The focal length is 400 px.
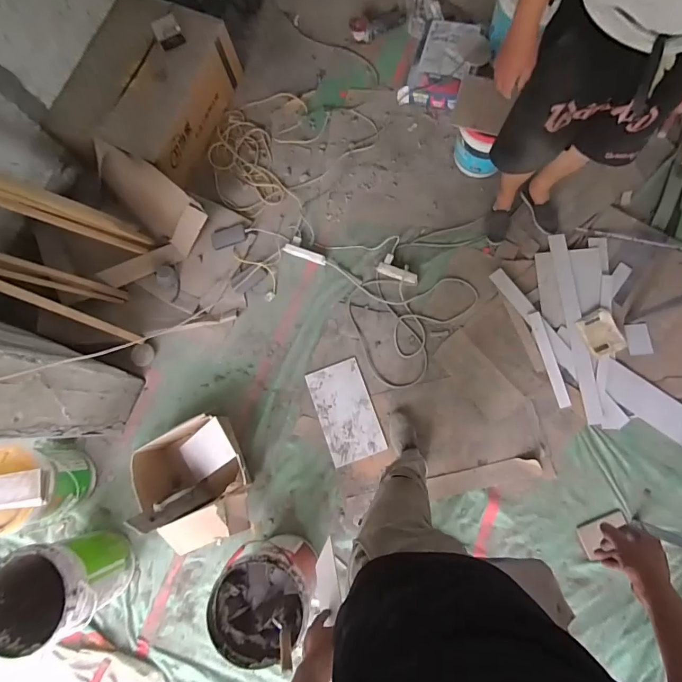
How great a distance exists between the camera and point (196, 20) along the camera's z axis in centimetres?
183.0

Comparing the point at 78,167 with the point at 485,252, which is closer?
the point at 485,252

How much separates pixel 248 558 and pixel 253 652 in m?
0.28

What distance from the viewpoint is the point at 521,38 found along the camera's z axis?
33.86 inches

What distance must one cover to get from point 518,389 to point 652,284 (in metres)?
0.73

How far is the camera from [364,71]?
6.514ft

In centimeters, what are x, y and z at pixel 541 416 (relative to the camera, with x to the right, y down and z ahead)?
(82.8, 31.2, 155.9)

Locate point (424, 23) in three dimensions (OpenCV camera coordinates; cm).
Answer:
(42.9, -157.5, 200.7)

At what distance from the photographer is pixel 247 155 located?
1.96 meters

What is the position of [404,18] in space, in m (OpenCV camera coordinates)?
(0.327, -1.593, 2.006)

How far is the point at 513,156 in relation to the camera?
3.949ft

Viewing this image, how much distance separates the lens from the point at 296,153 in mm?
1951

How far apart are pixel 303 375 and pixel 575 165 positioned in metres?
1.41

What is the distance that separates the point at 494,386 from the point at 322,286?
33.31 inches

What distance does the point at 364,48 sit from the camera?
2.08 m

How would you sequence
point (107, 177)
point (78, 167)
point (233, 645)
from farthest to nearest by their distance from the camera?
point (78, 167)
point (107, 177)
point (233, 645)

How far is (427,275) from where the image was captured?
5.657 ft

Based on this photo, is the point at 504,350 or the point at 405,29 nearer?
the point at 504,350

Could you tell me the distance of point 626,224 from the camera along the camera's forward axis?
5.428 feet

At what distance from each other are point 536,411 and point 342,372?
0.82m

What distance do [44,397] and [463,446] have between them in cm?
147.6

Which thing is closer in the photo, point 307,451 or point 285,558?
point 285,558

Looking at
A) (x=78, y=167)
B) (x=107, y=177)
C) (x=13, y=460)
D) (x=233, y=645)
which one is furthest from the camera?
(x=78, y=167)
